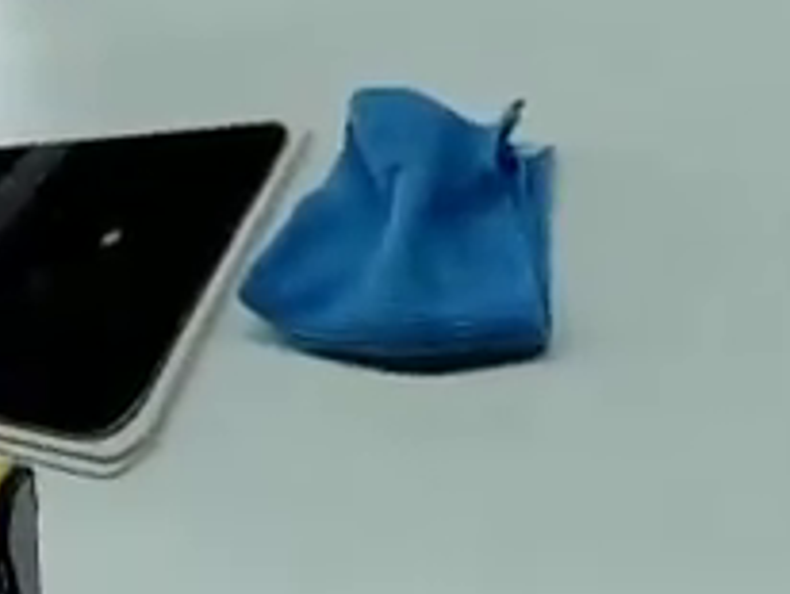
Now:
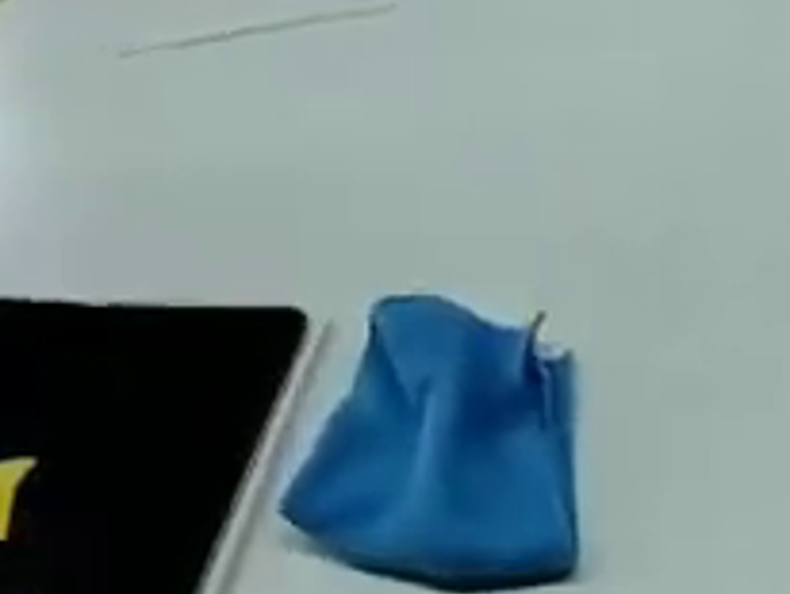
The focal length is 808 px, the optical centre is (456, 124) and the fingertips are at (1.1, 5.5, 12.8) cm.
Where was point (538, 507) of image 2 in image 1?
[508, 284]
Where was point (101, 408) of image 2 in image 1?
[76, 232]
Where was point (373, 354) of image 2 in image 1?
[347, 152]
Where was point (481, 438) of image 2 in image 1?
[450, 220]
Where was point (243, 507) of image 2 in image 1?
[204, 305]
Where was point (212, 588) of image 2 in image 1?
[165, 381]
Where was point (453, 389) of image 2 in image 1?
[424, 175]
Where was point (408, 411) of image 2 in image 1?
[377, 198]
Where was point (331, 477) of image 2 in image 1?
[293, 261]
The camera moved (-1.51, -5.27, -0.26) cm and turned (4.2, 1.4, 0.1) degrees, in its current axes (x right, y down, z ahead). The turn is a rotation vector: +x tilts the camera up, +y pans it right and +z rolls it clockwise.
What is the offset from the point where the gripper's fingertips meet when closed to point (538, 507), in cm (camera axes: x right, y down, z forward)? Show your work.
In image 1: (508, 284)
Lens distortion: too large to triangulate
Depth by eye ≈ 21.7 cm
Right of the camera ≈ 2.4 cm
Down from the camera ≈ 11.3 cm
From the fingertips = (right, down, depth) - fingertips = (2.4, 11.3, 21.7) - (1.1, 5.5, 12.8) = (1.3, 5.8, 8.9) cm
Between the fingers? no
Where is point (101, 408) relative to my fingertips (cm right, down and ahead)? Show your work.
In image 1: (76, 232)
Lens distortion: too large to triangulate
Depth by eye ≈ 29.7 cm
Right of the camera ≈ -14.7 cm
Down from the camera ≈ 11.8 cm
From the fingertips = (right, down, depth) - fingertips = (-14.7, 11.8, 29.7) - (1.1, 5.5, 12.8) = (-15.8, 6.3, 16.9) cm
Between the fingers? no
